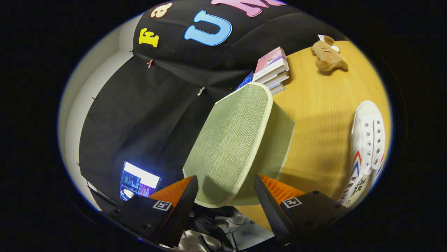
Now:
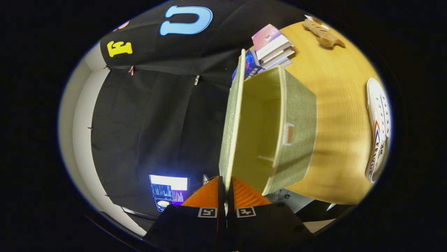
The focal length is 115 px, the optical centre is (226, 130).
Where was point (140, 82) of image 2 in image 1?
[152, 76]
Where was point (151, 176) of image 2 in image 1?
[126, 163]
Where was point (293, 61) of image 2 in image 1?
[285, 87]
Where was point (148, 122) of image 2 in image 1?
[143, 115]
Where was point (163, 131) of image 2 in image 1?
[153, 128]
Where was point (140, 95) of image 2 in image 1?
[147, 88]
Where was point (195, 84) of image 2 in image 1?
[198, 94]
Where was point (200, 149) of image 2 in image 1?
[180, 155]
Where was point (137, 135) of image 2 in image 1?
[130, 123]
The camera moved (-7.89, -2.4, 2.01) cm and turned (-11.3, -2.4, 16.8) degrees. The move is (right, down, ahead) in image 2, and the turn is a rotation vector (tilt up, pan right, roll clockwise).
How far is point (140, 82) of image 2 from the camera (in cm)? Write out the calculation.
In image 1: (152, 76)
Lens distortion: too large to triangulate
Estimated depth: about 77.4 cm
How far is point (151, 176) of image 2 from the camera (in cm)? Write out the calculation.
In image 1: (126, 163)
Lens distortion: too large to triangulate
Estimated depth: about 70.9 cm
